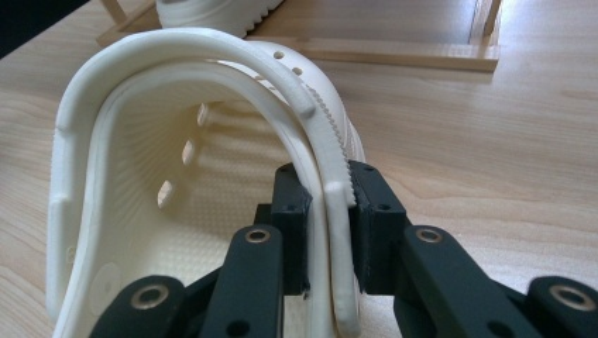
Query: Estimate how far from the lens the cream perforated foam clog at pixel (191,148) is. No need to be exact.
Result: 7 inches
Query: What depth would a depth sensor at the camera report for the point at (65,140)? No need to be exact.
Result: 4 inches
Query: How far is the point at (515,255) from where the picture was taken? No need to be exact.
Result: 6 inches
